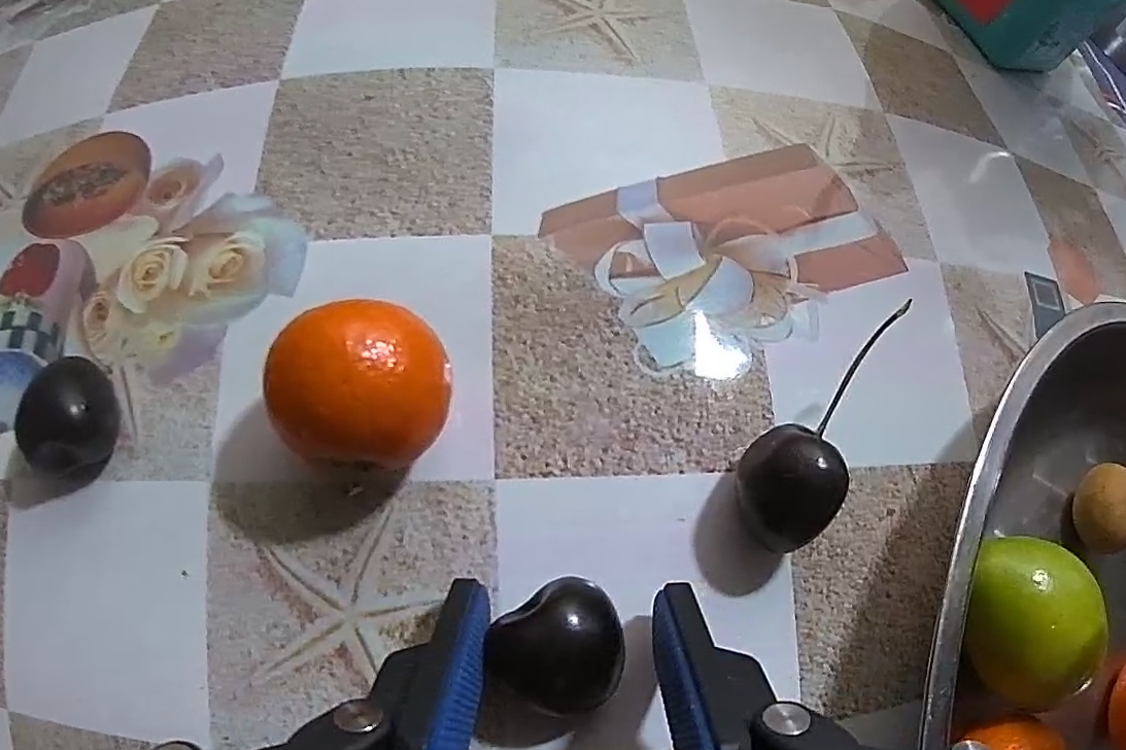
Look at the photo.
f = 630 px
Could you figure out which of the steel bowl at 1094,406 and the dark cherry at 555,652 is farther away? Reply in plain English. Measured from the camera, the farther of the steel bowl at 1094,406 and the dark cherry at 555,652 is the steel bowl.
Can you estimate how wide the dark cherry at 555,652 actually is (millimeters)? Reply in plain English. The dark cherry at 555,652 has a width of 26 mm.
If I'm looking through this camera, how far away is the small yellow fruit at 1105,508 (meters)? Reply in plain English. The small yellow fruit at 1105,508 appears at a camera distance of 0.13 m.
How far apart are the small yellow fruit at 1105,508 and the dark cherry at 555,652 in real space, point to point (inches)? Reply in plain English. Going straight from the small yellow fruit at 1105,508 to the dark cherry at 555,652 covers 6 in.
